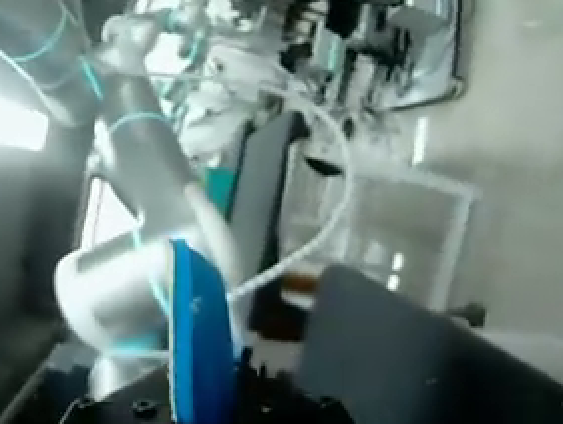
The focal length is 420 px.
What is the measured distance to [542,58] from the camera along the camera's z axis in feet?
3.607

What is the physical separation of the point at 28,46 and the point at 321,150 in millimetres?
982

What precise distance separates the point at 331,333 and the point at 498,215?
93.7cm

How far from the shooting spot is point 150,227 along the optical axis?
366mm

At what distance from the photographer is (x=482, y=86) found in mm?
1426

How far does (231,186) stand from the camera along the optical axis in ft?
9.147

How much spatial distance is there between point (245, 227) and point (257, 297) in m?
0.502

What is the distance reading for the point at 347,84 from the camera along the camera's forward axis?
2.942 metres

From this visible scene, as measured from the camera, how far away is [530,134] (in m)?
1.144

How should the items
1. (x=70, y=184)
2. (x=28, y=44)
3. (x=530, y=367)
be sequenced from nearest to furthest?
(x=530, y=367) < (x=28, y=44) < (x=70, y=184)

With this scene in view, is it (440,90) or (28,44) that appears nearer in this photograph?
(28,44)

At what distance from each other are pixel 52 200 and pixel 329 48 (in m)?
3.744

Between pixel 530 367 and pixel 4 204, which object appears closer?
pixel 530 367

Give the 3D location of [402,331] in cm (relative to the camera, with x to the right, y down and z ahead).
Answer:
(12.8, 12.0, 41.0)

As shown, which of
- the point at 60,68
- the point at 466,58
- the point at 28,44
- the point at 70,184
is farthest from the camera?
the point at 70,184

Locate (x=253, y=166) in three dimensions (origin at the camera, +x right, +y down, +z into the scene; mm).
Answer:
(-119, -199, 1829)

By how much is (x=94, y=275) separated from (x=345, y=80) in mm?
2851

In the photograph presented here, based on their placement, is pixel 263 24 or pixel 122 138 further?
pixel 263 24

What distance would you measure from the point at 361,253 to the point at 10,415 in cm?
408.9

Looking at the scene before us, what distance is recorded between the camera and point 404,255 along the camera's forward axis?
1775mm

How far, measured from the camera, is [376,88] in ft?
7.293

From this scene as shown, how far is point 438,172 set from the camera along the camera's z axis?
5.478 feet

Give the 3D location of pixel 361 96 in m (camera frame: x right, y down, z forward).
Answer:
(0.539, -0.747, 2.668)
